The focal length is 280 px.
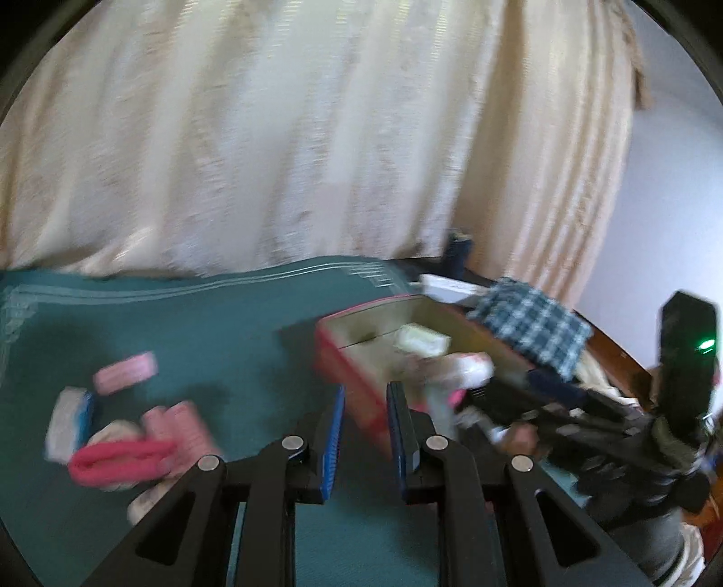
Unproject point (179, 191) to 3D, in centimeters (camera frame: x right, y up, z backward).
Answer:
(-24.6, 16.6, -28.0)

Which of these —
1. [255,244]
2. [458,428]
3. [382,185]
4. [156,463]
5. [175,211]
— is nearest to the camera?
[156,463]

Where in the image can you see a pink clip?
[120,461]

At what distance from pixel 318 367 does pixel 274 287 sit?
0.18 metres

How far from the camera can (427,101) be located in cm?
40.2

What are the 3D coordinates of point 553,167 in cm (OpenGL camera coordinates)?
(51.6, 41.1, -55.2)

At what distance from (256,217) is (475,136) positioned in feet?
1.63

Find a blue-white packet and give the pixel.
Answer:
(68,422)

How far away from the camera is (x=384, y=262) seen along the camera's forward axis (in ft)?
1.81

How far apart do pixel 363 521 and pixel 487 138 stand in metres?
0.71

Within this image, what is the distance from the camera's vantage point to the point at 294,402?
10.38 inches

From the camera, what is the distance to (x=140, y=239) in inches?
11.43

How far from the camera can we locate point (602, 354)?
6.109 ft

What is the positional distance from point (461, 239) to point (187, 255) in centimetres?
48.6

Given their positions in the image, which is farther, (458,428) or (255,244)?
(255,244)

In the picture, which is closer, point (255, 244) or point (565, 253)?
point (255, 244)

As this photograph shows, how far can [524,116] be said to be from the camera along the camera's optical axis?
0.40m

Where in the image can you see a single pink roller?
[127,373]

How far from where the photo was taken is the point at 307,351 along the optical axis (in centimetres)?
32.4

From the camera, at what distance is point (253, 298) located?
389 mm
